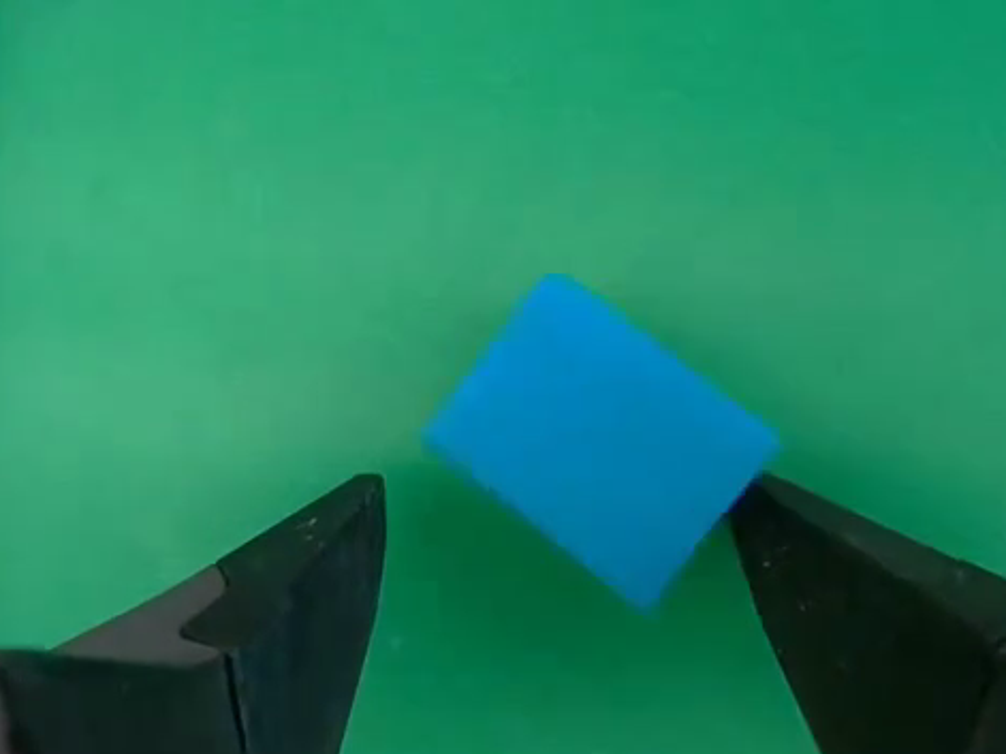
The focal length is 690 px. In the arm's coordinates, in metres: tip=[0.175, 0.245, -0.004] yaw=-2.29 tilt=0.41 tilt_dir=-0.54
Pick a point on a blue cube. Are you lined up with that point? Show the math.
Blue cube: pixel (596, 436)
Spot straight below the gripper: (558, 512)
Error right in the image ≈ 0.006 m
Error up in the image ≈ 0.012 m
Image right, in the arm's axes = (cos(yaw), sin(yaw)) = (cos(-2.29), sin(-2.29)) = (-0.659, -0.752)
Image up, in the arm's axes = (-sin(yaw), cos(yaw)) = (0.752, -0.659)
Move = error right × image right + error up × image up = 0.006 × (-0.659, -0.752) + 0.012 × (0.752, -0.659) = (0.005, -0.012) m
Target = tip + move = (0.175, 0.245) + (0.005, -0.012) = (0.180, 0.233) m
Length of the move = √(0.005² + (-0.012)²) = 0.013 m
Lined up (within 0.02 m)? 0.013 < 0.02, so yes
